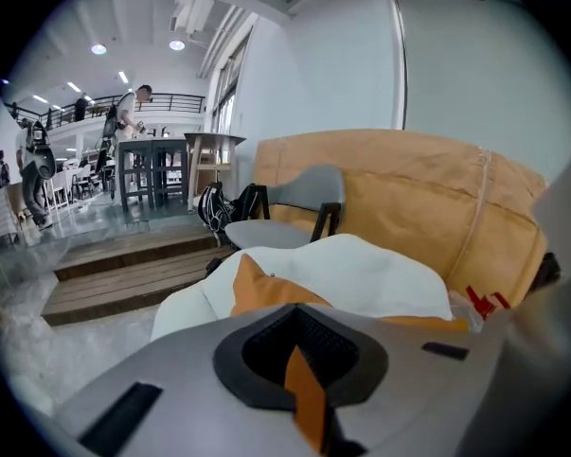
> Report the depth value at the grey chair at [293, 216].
103.6 cm or so.
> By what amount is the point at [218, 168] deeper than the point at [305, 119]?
That's about 41.1 cm.
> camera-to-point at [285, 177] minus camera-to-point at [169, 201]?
-52.9 cm.
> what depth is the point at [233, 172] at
Approximately 141.4 cm.
